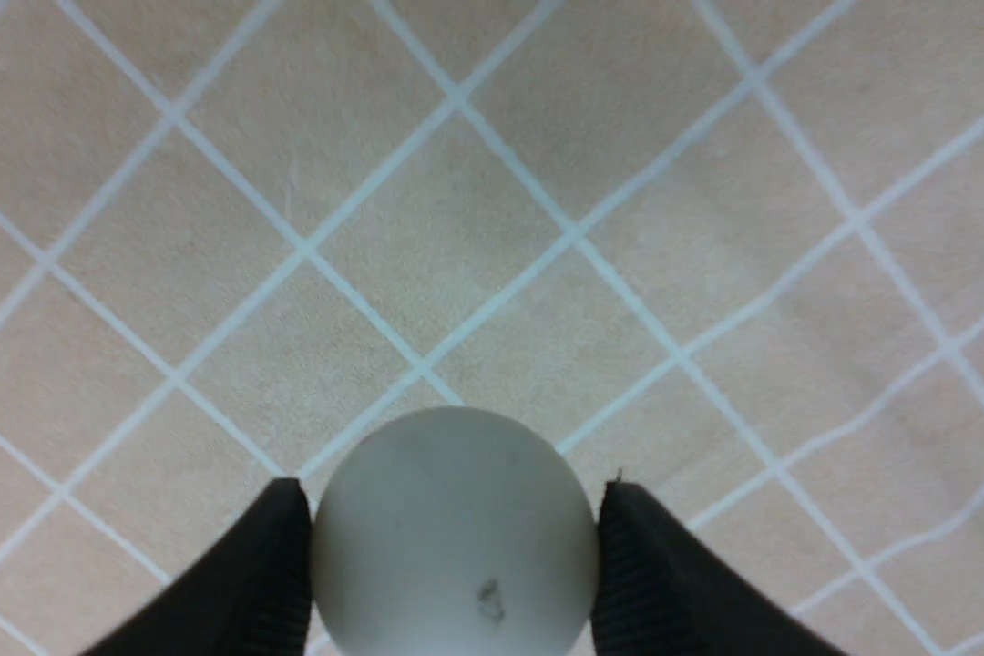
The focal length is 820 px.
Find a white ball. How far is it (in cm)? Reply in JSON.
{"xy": [455, 540], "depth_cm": 9.4}
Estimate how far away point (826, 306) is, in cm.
18.0
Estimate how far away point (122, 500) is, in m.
0.211
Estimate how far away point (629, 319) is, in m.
0.184
